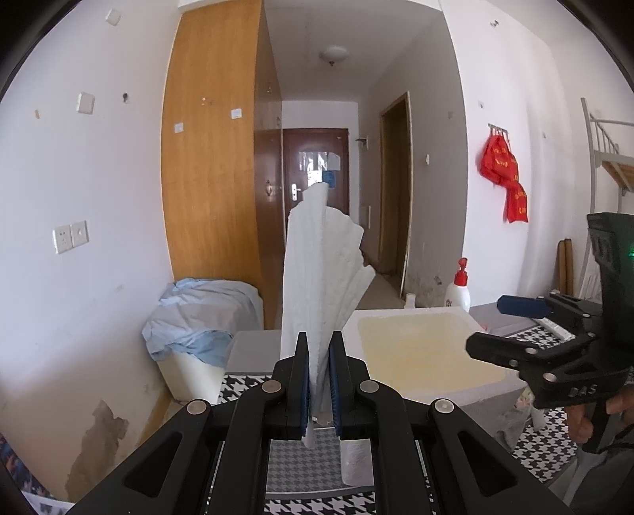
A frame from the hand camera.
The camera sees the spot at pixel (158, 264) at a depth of 1.189 metres.
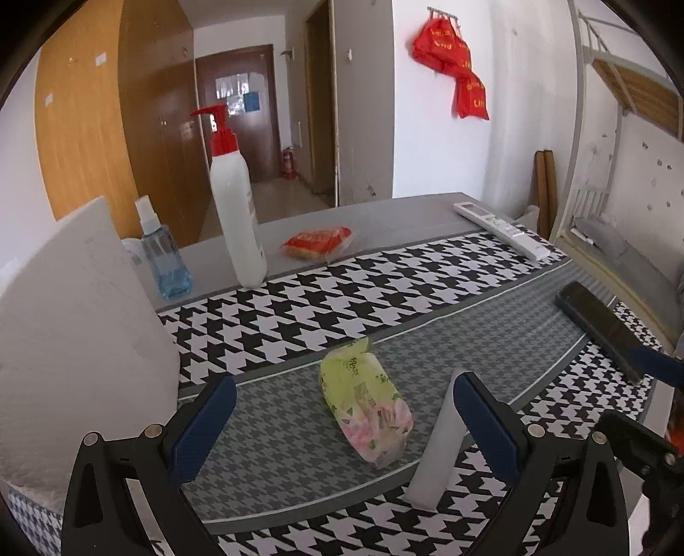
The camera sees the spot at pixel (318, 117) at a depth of 2.111 metres.
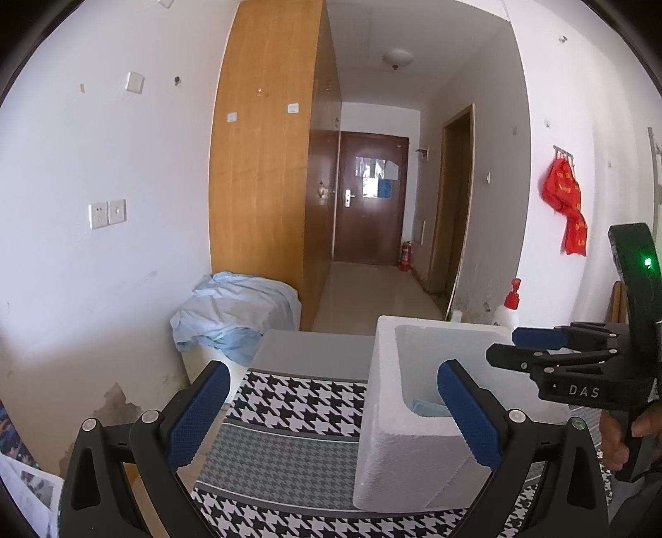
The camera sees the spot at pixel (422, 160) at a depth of 3.152 metres.
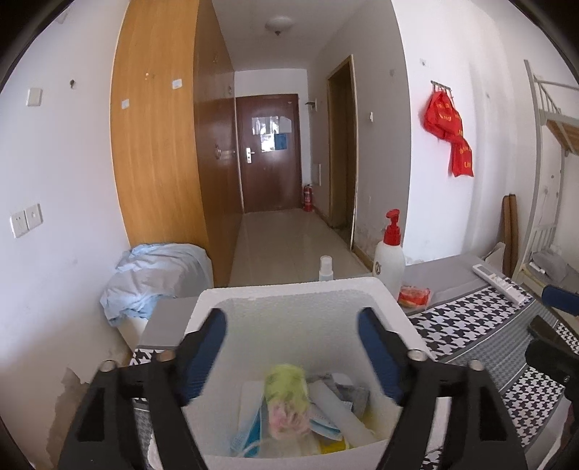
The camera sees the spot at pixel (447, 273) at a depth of 0.478 metres.
